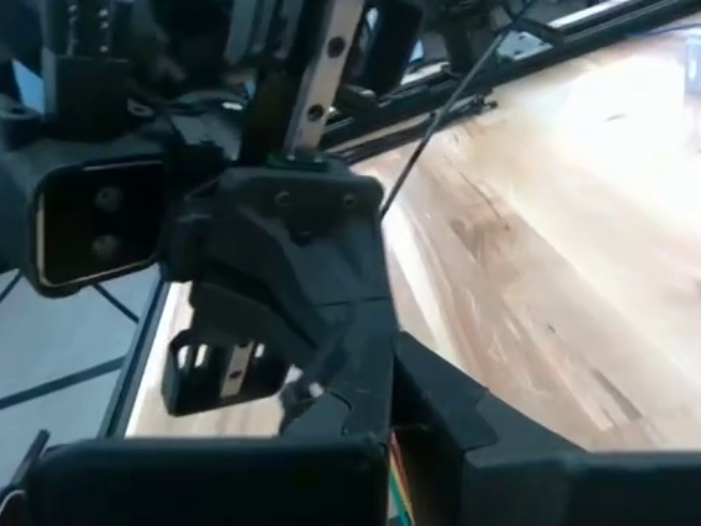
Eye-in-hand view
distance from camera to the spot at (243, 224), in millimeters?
141mm
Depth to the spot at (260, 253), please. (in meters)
0.143m
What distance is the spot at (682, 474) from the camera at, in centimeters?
3.6cm
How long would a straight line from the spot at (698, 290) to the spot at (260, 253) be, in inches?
8.3in
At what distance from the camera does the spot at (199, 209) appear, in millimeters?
154mm
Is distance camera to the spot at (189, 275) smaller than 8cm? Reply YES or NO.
NO
